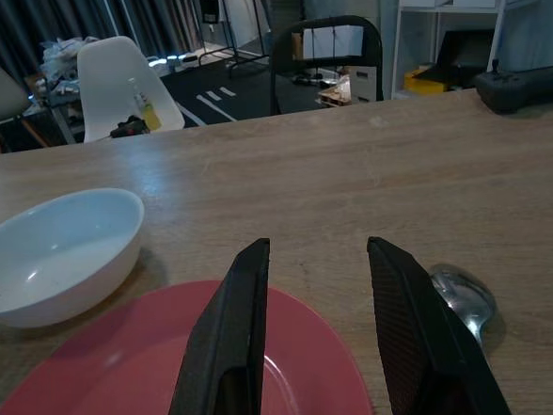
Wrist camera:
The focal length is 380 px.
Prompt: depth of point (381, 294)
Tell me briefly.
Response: Looking through the camera, point (381, 294) is about 96 mm away.

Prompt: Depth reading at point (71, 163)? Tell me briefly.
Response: The camera sees point (71, 163) at a depth of 602 mm.

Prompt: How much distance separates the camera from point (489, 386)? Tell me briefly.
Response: From where the picture was taken, point (489, 386) is about 63 mm away.

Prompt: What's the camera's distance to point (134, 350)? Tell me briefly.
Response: Measured from the camera, point (134, 350) is 259 mm away.

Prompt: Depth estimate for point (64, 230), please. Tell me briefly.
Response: Point (64, 230) appears at a camera distance of 374 mm.

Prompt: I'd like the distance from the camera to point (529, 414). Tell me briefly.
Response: The camera sees point (529, 414) at a depth of 192 mm.

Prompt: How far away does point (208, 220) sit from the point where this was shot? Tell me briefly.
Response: Relative to the camera, point (208, 220) sits at a depth of 392 mm.

